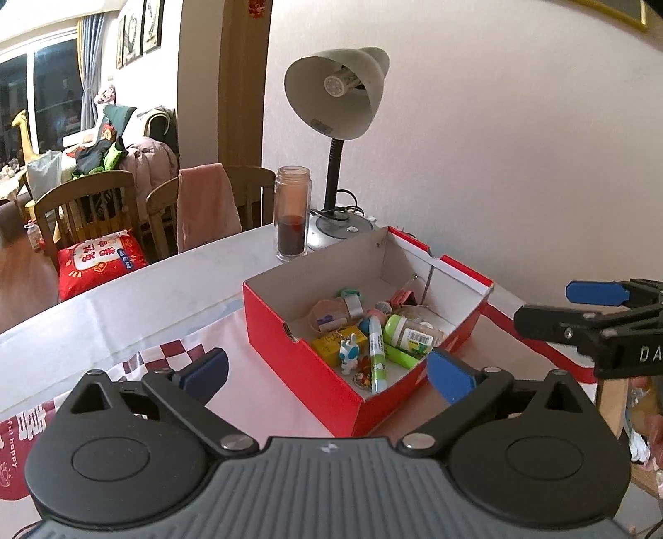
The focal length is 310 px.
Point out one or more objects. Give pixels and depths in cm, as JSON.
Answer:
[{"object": "desk lamp", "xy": [340, 95], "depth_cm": 39.1}, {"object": "glue pen", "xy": [377, 353], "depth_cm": 37.8}, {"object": "red shoebox", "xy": [298, 357], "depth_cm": 30.9}, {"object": "checked cloth", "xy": [166, 353], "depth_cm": 37.9}, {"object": "yellow box", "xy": [336, 344], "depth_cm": 39.0}, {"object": "green-capped bottle", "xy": [408, 334], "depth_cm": 40.0}]

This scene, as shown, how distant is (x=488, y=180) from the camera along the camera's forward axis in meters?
0.593

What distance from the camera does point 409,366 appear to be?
0.392 meters

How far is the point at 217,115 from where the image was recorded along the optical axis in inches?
70.23

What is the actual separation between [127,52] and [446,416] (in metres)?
3.733

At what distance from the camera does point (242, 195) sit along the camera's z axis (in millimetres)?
1011

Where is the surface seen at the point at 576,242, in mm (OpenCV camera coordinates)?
(514, -71, 488)

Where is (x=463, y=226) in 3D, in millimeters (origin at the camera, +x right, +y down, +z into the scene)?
(321, -120, 681)

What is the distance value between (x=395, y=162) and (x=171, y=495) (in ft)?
2.644

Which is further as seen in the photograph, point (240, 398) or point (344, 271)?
point (344, 271)

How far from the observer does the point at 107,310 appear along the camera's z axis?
16.86 inches

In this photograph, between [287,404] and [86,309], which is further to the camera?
[86,309]

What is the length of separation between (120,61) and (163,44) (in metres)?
1.811

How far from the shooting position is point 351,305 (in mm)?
426

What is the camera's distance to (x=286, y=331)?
314 mm

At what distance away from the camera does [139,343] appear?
1.280ft

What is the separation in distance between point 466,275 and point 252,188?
2.630 feet

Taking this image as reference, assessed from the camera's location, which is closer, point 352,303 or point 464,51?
point 352,303
